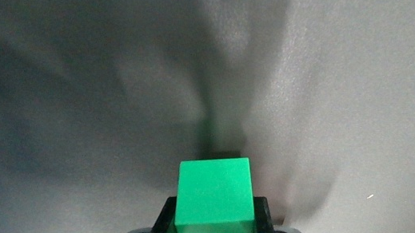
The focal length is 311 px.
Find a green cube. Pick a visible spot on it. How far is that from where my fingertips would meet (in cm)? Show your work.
Where the fingertips would meet: at (218, 228), depth: about 16.4 cm
Green cube: at (216, 203), depth: about 13.3 cm
Ahead = object depth - fingertip depth = 13.3 - 16.4 = -3.1 cm
Right of the fingertips: about 0.1 cm
Down from the fingertips: about -2.2 cm
Straight-line distance = sqrt(ahead^2 + right^2 + down^2) = sqrt((-3.1)^2 + 0.1^2 + (-2.2)^2) = 3.8 cm
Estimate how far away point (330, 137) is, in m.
0.17
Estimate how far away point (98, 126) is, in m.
0.15
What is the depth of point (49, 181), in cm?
17.0
